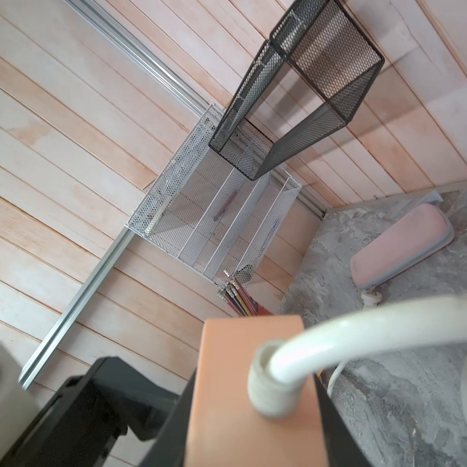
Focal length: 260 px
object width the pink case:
71mm.
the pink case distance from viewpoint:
415mm.
